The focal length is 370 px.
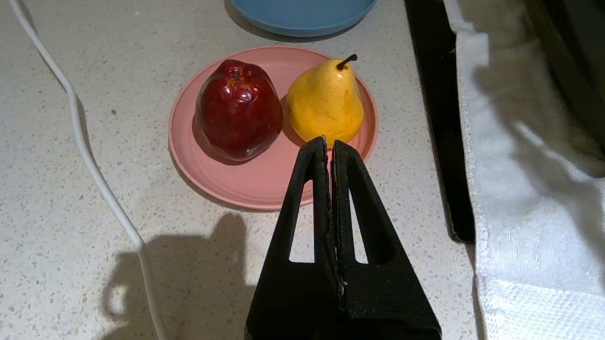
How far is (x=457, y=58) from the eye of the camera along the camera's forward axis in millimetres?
393

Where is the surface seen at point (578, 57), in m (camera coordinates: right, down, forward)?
(0.230, -0.094, 0.311)

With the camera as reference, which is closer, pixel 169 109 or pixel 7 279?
pixel 7 279

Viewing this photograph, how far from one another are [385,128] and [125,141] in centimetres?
24.0

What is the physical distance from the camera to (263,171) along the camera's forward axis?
0.306 metres

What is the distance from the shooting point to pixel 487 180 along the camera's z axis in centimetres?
31.9

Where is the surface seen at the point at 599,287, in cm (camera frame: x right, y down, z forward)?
(21.5, 8.6, 27.1)

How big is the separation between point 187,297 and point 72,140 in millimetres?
183

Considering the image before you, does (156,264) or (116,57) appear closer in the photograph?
(156,264)

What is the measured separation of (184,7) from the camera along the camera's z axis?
0.434m

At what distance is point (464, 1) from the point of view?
0.447 meters

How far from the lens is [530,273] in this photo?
0.902 ft

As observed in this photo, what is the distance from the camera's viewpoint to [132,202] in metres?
0.289

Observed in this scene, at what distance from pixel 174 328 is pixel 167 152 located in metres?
0.148

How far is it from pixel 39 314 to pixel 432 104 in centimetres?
37.2

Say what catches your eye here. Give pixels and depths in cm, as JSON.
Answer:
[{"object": "white towel", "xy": [537, 197], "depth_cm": 31.0}]

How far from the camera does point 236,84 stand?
256 millimetres
